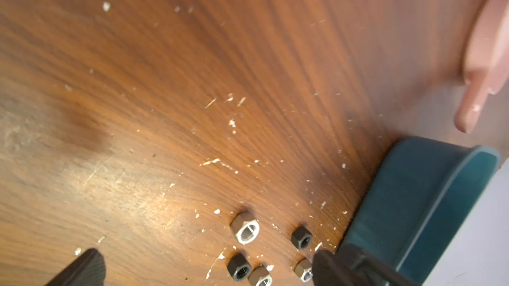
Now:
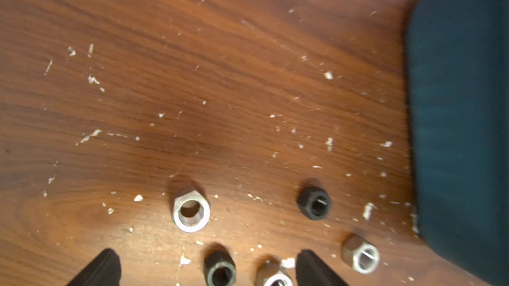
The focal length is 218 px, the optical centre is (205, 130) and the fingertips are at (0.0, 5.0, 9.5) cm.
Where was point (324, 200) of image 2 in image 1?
[308, 239]
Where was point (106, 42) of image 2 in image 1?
[252, 99]
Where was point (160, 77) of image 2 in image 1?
[268, 136]
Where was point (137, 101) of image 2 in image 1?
[248, 147]
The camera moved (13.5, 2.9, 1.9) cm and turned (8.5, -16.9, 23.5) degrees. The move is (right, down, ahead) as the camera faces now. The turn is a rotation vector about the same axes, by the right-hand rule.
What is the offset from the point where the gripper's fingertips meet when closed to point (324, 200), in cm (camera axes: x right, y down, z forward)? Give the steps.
In image 1: (308, 239)
Lens distortion: small
With the camera's turn undone = (308, 239) rotated by (-8.5, 16.9, -23.5) degrees = (478, 232)
Parallax in x = 478 − 324 = 154 px
Pixels from centre = 478 − 205 = 273 px
Depth = (focal length × move right − pixels from centre × move ahead) ÷ parallax = (218 × 13.5 − 273 × 1.9) ÷ 154 = (2943 − 518.7) ÷ 154 = 2424.3 ÷ 154 = 15.7 cm
Right of the camera ≈ 8.6 cm
Down from the camera ≈ 4.6 cm
Offset = (right, down, depth) − fingertips = (8.6, 4.6, 15.7) − (0.0, 5.0, 9.5) = (8.6, -0.4, 6.2) cm
Between the fingers? no
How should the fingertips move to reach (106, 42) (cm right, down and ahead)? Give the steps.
In image 1: (252, 99)
Lens distortion: small
With the camera's turn undone = (252, 99) rotated by (-8.5, 16.9, -23.5) degrees = (311, 98)
Parallax in x = 311 − 106 = 205 px
Pixels from centre = 311 − 205 = 106 px
Depth = (focal length × move right − pixels from centre × move ahead) ÷ parallax = (218 × 13.5 − 106 × 1.9) ÷ 205 = (2943 − 201.4) ÷ 205 = 2741.6 ÷ 205 = 13.4 cm
Right of the camera ≈ -6.1 cm
Down from the camera ≈ -5.1 cm
Offset = (right, down, depth) − fingertips = (-6.1, -5.1, 13.4) − (0.0, 5.0, 9.5) = (-6.1, -10.1, 3.9) cm
Between the fingers? no
